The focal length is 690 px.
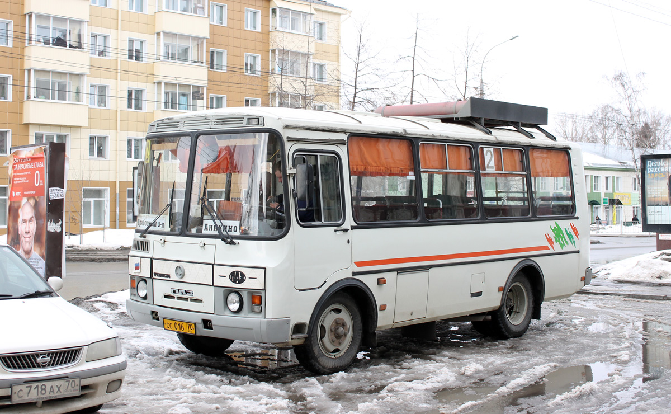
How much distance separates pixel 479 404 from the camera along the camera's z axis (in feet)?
20.9

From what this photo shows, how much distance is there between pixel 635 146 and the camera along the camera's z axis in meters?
61.5

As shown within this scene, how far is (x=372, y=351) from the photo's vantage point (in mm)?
8617

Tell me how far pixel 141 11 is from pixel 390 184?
3513cm

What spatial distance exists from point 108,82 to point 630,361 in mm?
35178

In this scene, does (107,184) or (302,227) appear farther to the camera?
(107,184)

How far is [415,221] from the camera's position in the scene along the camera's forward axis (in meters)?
8.27

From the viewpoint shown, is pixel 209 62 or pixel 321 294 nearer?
pixel 321 294

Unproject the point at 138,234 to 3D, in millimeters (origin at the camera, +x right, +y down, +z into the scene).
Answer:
(-2209, 311, 7742)

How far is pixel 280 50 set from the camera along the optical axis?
41.6 metres

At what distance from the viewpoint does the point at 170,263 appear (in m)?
7.29

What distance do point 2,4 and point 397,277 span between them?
33.4 m

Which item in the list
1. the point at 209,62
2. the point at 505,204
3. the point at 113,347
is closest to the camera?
the point at 113,347

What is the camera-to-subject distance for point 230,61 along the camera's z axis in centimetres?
4297

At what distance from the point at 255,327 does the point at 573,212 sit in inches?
252

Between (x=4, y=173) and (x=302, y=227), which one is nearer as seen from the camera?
(x=302, y=227)

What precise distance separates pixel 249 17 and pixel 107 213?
1532 cm

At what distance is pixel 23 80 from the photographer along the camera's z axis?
115 ft

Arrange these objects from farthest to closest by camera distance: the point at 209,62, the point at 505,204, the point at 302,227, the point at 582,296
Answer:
the point at 209,62 > the point at 582,296 > the point at 505,204 > the point at 302,227

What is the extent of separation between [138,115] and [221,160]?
112 ft

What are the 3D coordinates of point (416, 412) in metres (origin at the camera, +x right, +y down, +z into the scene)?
(0.71, 1.81, 6.08)

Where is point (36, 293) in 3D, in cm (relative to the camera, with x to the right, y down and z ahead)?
(-273, 80, 630)

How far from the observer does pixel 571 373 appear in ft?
25.0
